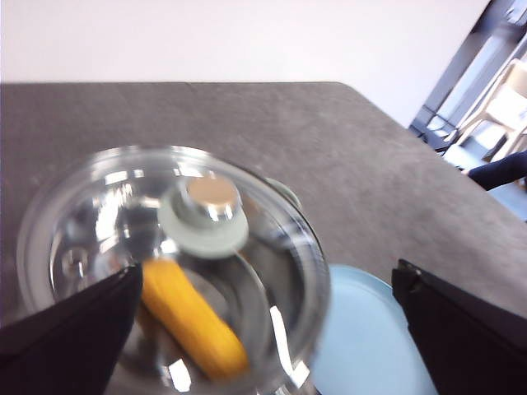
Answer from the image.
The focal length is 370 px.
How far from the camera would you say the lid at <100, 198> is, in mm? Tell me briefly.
The lid at <100, 198> lies at roughly 327 mm from the camera.
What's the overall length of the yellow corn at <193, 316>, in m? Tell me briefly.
The maximum extent of the yellow corn at <193, 316> is roughly 0.125 m.
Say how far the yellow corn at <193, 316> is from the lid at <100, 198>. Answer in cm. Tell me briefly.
From the yellow corn at <193, 316> to the lid at <100, 198> it is 13.1 cm.
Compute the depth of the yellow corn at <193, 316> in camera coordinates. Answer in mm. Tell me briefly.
Along the camera's viewing axis, the yellow corn at <193, 316> is 314 mm out.
